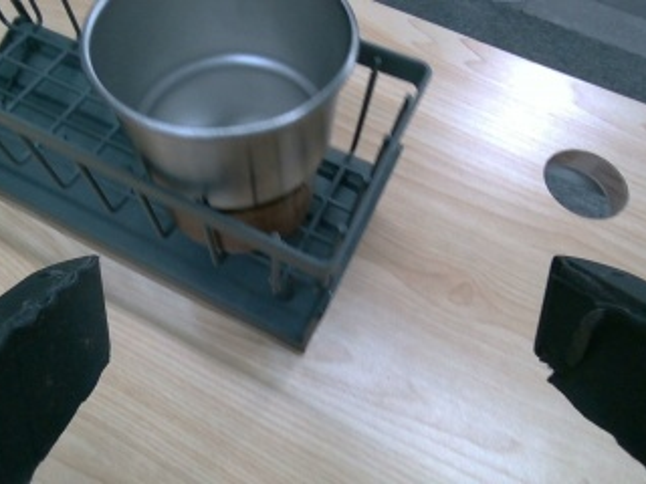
- Camera-to-steel cup at pixel 223,95 range?
1) 326 mm
2) 1194 mm
3) 624 mm
4) 171 mm
- 4
- How far is the surface at 192,285 away from the surface at 259,89?
1) 98 mm
2) 173 mm
3) 56 mm
4) 32 mm
- 1
- Tell me: the surface at 259,89 or the surface at 317,122, which is nearer the camera?
1) the surface at 317,122
2) the surface at 259,89
- 1
- How far back from the lens is the surface at 192,285?
1) 134 mm
2) 210 mm
- 2
